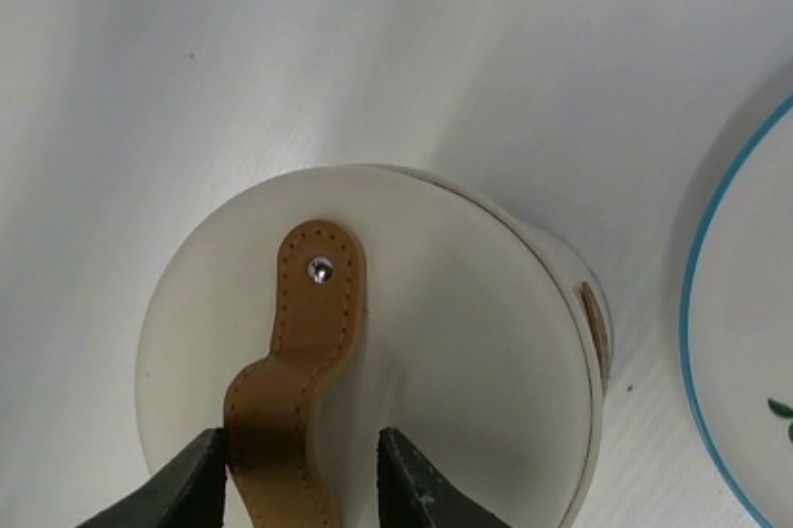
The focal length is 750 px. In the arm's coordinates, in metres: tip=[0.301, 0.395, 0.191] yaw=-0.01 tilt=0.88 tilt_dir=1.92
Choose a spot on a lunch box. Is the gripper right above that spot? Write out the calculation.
Lunch box: at (471, 354)
Where the gripper would land: (298, 442)
Error right in the image: about 0.031 m
Error up in the image: about 0.018 m
Image right, in the arm's axes = (cos(yaw), sin(yaw)) = (cos(-0.01), sin(-0.01)) = (1.000, -0.010)
Image up, in the arm's axes = (-sin(yaw), cos(yaw)) = (0.010, 1.000)
Move = error right * image right + error up * image up = 0.031 * (1.000, -0.010) + 0.018 * (0.010, 1.000) = (0.031, 0.018) m
Goal = tip + move = (0.301, 0.395) + (0.031, 0.018) = (0.332, 0.413) m
Length of the move = sqrt(0.031^2 + 0.018^2) = 0.036 m
Lined up (within 0.02 m)? 0.036 >= 0.02, so no
